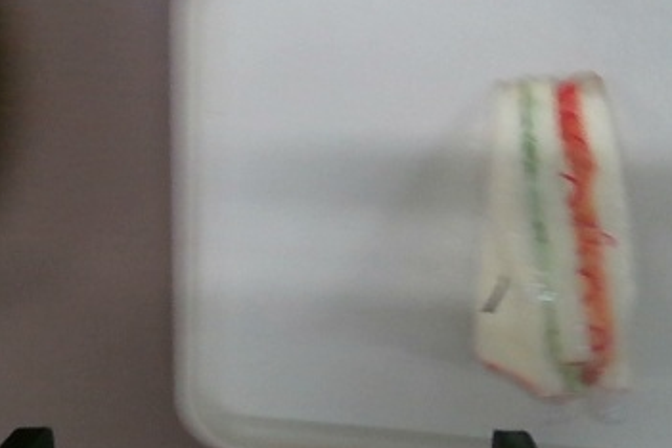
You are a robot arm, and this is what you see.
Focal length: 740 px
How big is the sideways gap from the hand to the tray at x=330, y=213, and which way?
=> 1.1 cm right.
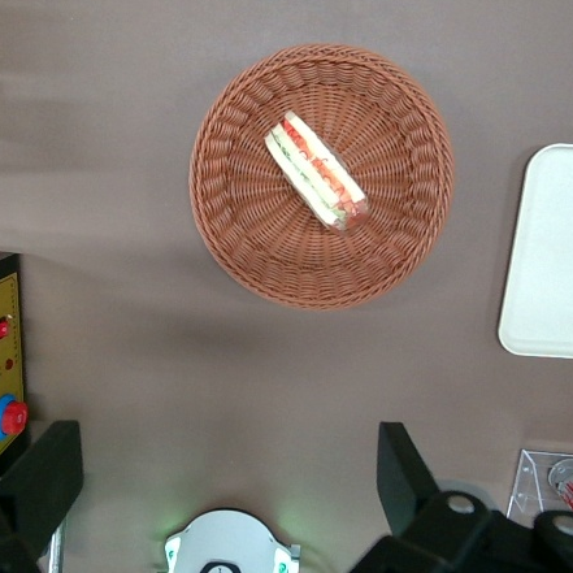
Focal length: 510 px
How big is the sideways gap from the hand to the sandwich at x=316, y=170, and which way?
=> 6.1 cm right.
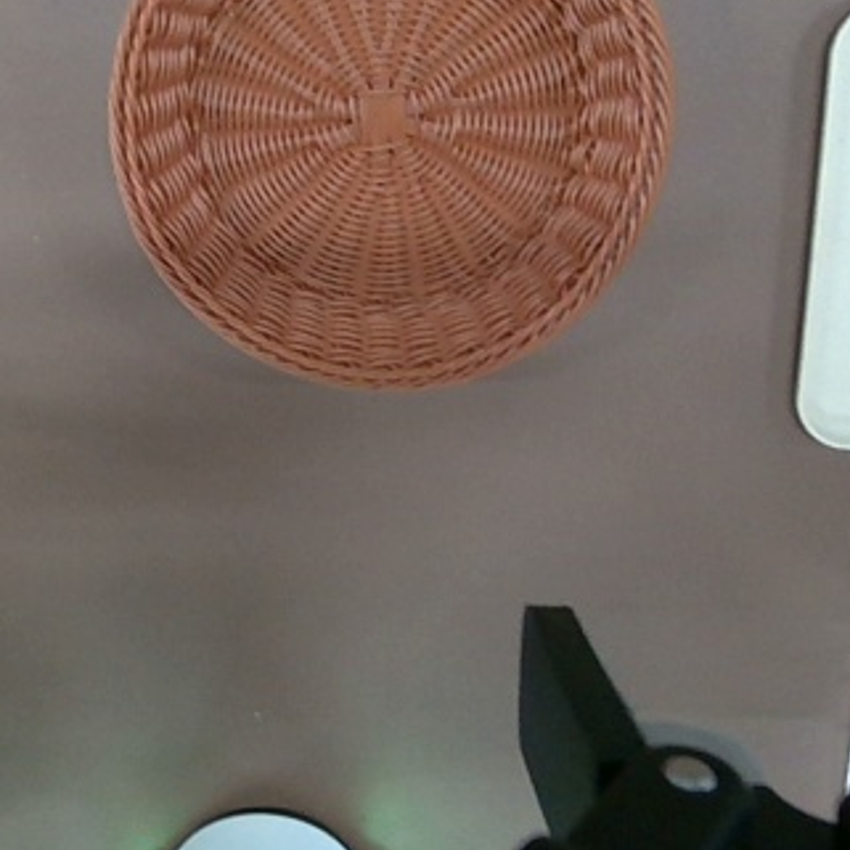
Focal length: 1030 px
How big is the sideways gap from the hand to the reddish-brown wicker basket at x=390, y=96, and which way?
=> 6.3 cm right.
